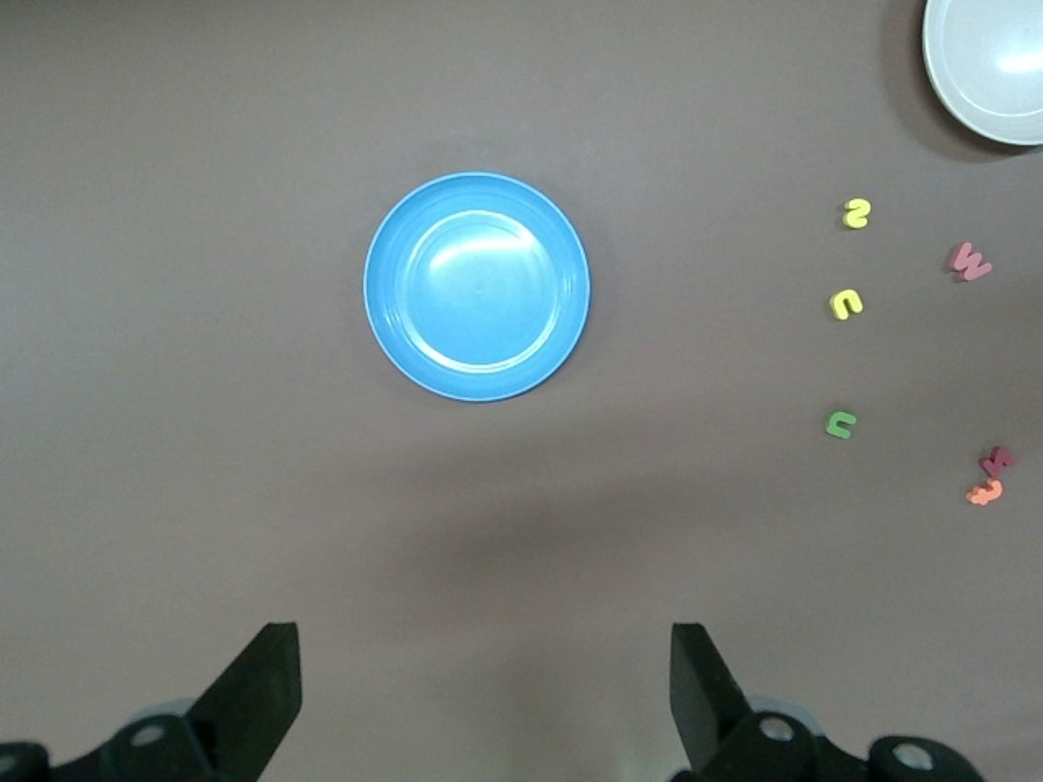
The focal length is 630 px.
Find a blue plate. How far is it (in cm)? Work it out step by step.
Location: (476, 285)
Edge pixels: (476, 173), (476, 399)
Size in pixels = 399 - 173 = 226 px
Actual size ≈ 19.6 cm
Depth = focal length * actual size / size in pixels = 630 * 19.6 / 226 = 54.6 cm
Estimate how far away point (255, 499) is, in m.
0.605
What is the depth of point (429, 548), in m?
0.614
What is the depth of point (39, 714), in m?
0.643
